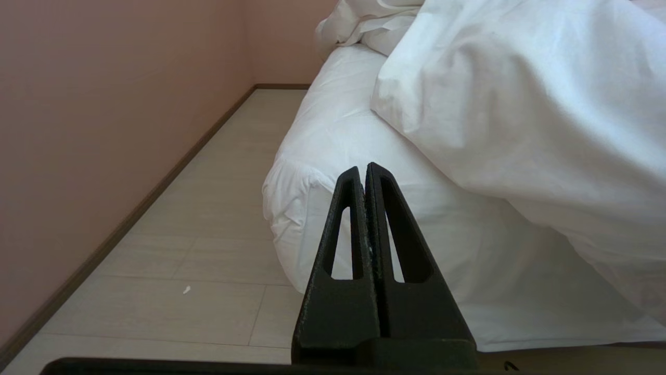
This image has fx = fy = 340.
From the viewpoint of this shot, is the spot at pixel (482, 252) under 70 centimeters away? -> Yep.
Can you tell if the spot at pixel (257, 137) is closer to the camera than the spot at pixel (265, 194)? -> Nope.
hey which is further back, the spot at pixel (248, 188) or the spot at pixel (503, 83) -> The spot at pixel (248, 188).
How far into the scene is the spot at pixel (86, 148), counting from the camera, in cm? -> 103.2 centimeters.
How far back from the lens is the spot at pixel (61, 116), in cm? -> 94.2 centimeters.
